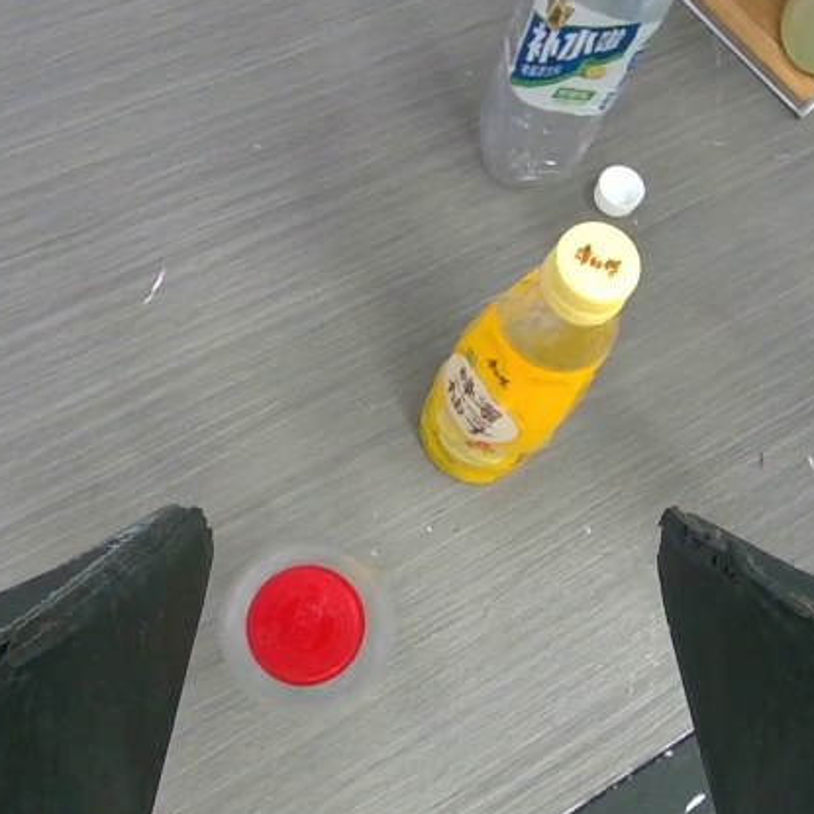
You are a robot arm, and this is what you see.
> If you ran a tape measure from the lens to each object, which of the white cap seen at (x=620, y=189) or the yellow bottle seen at (x=520, y=369) would give the smaller reading?
the yellow bottle
> If this photo were printed as a transparency, would the white cap seen at (x=620, y=189) appear on the left or right when viewed face-up?
right
> Reading the scene right to left like a line of text, which comes first, the white cap seen at (x=620, y=189) or the red cap seen at (x=306, y=614)?
the white cap
> Reading the image from its right edge, does the red cap seen at (x=306, y=614) come later than the yellow bottle seen at (x=520, y=369)?
yes
> If the photo were read like a map with north at the top, which of the red cap seen at (x=306, y=614) or the white cap seen at (x=620, y=189) would be further south?
the red cap
